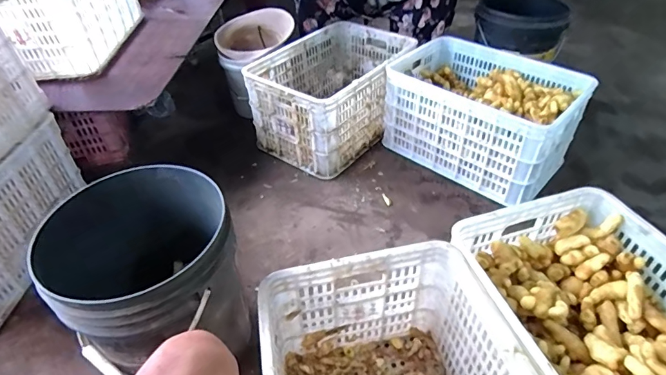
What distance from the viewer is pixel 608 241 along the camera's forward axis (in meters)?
0.823

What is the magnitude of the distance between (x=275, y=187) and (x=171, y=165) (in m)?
0.542

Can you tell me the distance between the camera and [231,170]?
1402 millimetres

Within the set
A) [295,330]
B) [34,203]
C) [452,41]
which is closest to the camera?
[295,330]

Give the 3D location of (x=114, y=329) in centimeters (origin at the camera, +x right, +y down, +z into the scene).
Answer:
(-32.1, 20.9, 61.6)

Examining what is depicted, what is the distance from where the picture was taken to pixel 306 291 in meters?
0.744

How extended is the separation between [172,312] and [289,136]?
799 mm

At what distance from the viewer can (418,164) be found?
143.3 centimetres

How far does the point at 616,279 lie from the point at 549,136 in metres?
0.418

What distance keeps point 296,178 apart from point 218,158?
0.998 feet

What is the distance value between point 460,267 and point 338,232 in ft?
1.600

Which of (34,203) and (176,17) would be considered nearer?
(34,203)

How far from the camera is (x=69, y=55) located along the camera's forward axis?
49.71 inches

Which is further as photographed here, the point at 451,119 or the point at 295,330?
the point at 451,119

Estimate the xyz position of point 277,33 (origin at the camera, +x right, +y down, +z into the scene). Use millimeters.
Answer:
(-210, -578, 1577)

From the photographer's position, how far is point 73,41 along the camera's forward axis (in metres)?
1.252

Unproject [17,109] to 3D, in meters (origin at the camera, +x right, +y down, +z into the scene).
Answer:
(-0.804, -0.200, 1.068)

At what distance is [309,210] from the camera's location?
124.2 centimetres

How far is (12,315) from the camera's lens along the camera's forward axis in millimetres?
1005

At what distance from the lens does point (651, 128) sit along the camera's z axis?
157.4 cm

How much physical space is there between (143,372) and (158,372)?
1.9 centimetres

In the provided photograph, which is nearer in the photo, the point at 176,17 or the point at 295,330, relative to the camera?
the point at 295,330

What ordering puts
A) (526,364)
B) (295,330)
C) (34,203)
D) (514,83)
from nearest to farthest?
(526,364), (295,330), (34,203), (514,83)
